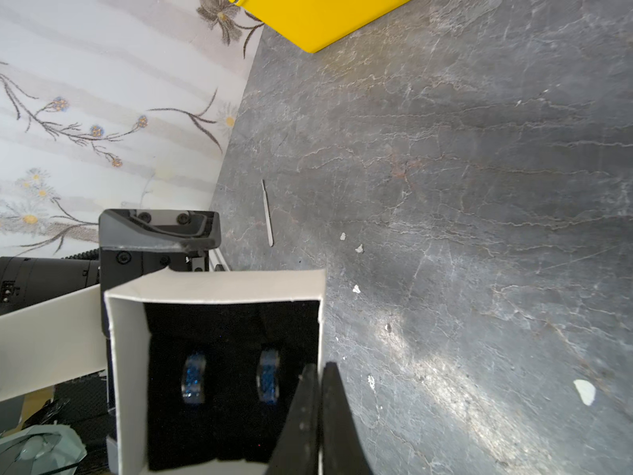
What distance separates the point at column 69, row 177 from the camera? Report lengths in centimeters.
53.0 cm
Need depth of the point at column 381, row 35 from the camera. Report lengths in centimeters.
30.4 cm
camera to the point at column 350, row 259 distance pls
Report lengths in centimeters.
30.3 cm
